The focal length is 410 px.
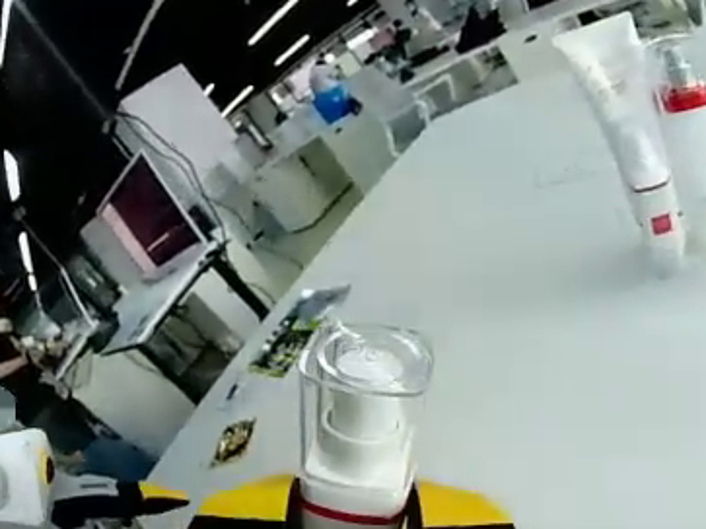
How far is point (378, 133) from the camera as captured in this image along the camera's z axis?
263.4 centimetres

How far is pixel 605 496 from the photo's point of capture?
0.16m

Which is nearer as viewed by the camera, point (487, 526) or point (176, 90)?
point (487, 526)

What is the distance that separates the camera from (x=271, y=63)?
5368mm

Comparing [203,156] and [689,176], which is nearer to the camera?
[689,176]

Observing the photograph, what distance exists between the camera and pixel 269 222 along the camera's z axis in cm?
426.9

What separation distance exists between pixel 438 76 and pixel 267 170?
6.102 feet

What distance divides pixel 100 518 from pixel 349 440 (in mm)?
304

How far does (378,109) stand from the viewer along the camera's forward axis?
2109 mm

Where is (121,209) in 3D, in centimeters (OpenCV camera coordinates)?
(-52.8, -13.5, 83.0)

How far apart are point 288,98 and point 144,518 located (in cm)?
570.6

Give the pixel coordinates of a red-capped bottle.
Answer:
[699, 156]

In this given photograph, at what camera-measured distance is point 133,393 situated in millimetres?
1549

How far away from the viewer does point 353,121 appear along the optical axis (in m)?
2.69

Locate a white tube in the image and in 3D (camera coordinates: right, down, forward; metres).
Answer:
(623, 127), at (0.176, -0.093, 0.217)

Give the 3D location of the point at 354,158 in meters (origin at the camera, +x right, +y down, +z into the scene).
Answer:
(0.015, -0.777, 2.940)

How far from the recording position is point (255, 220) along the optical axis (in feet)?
14.24

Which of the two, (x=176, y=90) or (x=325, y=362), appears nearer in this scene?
(x=325, y=362)

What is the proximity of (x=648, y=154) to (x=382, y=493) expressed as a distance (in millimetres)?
250

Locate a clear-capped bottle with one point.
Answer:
(362,389)
